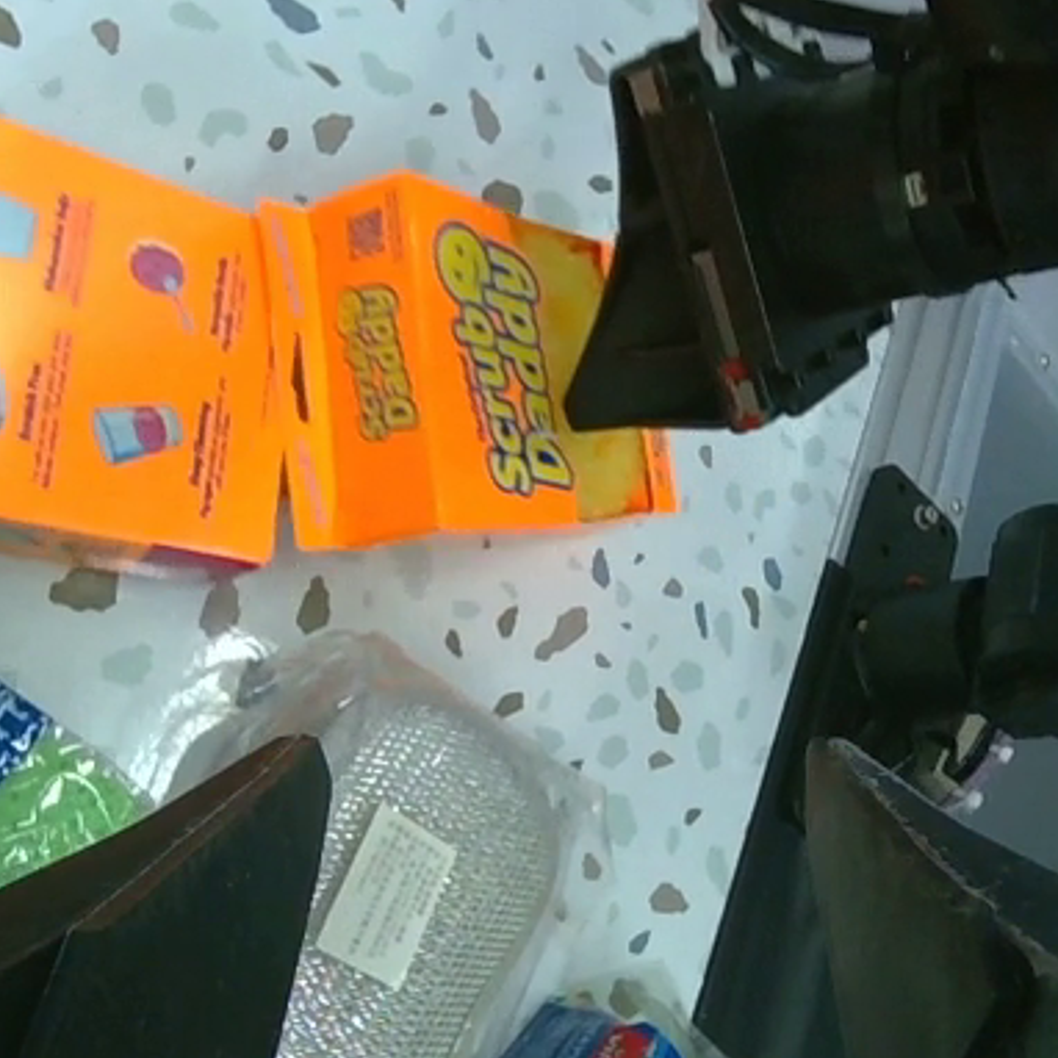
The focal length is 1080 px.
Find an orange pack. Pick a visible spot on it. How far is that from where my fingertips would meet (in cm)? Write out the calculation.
Where the fingertips would meet: at (561, 755), depth ≈ 14.8 cm
Orange pack: at (433, 311), depth ≈ 30.8 cm
Ahead = object depth - fingertip depth = 30.8 - 14.8 = 16.0 cm
Right of the fingertips ≈ -4.6 cm
Down from the fingertips ≈ -10.0 cm
Distance = √(ahead² + right² + down²) = √(16.0² + (-4.6)² + (-10.0)²) = 19.4 cm
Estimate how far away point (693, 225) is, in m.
0.27
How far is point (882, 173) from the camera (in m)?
0.25
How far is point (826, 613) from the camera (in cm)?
51.8
